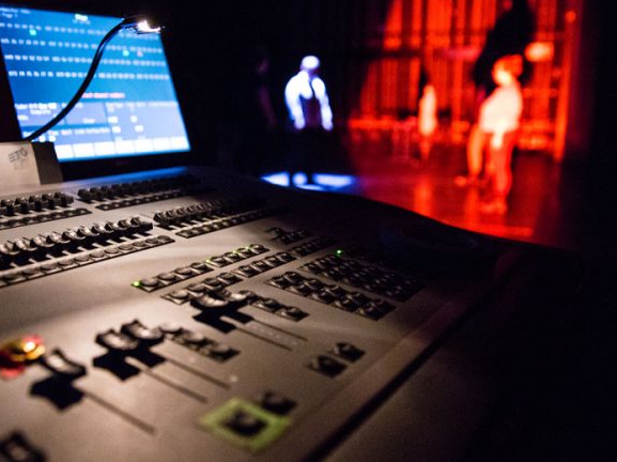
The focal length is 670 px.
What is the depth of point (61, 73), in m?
1.011
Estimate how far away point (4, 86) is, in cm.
94.4
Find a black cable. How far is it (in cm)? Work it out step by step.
Pixel: (87, 78)
Edges: (32, 140), (132, 16)
Size in the image = sqrt((132 - 32)^2 + (140 - 16)^2) = 159 px
Physical size ≈ 23.1 cm
Distance = focal length * physical size / size in the image = 670 * 23.1 / 159 = 97.3 cm
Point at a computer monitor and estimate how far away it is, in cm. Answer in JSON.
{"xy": [61, 64], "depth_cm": 101.4}
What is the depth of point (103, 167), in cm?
104.4
